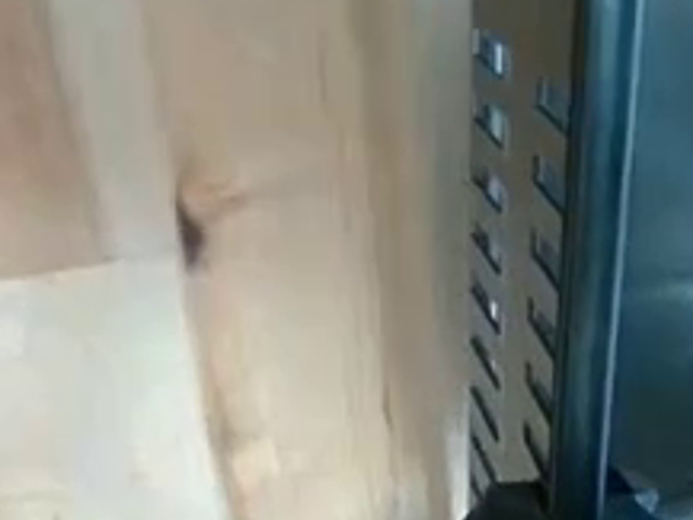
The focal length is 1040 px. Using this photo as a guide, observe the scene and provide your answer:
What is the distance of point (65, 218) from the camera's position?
0.183 metres

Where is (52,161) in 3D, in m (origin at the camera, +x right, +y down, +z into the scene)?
(-0.048, -0.016, 0.180)

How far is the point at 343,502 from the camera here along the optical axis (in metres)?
0.216

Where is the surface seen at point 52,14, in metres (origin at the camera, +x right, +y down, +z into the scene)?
(-0.046, -0.038, 0.173)

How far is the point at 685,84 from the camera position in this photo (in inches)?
6.42

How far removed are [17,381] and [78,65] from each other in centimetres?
5.6

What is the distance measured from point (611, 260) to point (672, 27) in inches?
3.50

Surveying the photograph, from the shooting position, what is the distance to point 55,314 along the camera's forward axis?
7.36 inches

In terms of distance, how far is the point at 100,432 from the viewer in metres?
0.196

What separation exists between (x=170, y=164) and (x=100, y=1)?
29 millimetres

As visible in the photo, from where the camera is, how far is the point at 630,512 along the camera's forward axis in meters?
0.094

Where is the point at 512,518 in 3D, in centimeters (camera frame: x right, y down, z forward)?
(1.5, 2.4, 9.2)

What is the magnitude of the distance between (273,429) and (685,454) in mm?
80

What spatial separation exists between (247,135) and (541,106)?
0.098 meters

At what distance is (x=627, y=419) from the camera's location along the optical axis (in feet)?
0.596

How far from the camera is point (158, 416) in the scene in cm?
19.8

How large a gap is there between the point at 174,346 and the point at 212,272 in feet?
0.051

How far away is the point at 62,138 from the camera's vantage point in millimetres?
179
